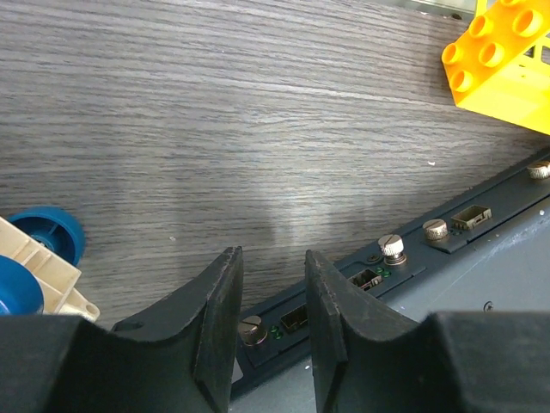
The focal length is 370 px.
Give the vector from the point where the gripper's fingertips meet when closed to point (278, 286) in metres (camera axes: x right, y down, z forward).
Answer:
(0.002, 0.018, 0.021)

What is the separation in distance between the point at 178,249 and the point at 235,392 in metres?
0.060

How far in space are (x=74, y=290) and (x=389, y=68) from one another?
15.7 cm

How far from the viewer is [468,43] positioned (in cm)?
16.2

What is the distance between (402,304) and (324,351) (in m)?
0.072

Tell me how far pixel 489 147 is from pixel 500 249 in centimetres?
7.0

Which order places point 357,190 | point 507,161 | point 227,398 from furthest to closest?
1. point 507,161
2. point 357,190
3. point 227,398

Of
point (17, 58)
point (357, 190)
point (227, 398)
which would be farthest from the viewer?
point (357, 190)

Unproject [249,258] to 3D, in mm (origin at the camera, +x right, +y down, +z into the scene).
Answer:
(-11, 23, 164)

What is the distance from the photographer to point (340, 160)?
17.0 centimetres

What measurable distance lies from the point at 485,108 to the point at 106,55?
163 mm

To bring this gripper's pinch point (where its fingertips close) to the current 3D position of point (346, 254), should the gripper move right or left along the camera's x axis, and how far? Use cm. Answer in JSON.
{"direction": "right", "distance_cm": 3.6}

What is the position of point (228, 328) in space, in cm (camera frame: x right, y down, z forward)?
(-1.3, 3.4, 10.4)

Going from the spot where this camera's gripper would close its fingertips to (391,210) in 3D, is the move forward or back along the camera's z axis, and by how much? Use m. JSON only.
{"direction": "forward", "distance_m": 0.035}

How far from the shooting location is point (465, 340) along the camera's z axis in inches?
1.28

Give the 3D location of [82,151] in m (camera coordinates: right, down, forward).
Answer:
(-0.070, -0.020, 0.136)

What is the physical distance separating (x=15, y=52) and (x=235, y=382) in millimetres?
134

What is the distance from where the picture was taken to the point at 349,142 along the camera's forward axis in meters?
0.170

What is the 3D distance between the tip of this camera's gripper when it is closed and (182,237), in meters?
0.038

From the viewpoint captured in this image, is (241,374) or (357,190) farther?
(357,190)

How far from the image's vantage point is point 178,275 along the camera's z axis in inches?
6.09

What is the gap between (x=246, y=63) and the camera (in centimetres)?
15.0

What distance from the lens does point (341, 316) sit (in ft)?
0.250

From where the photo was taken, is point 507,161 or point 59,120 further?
point 507,161

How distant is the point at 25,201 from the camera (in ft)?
0.435

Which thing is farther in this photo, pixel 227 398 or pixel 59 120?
pixel 59 120

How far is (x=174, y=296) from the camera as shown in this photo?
9.2 centimetres
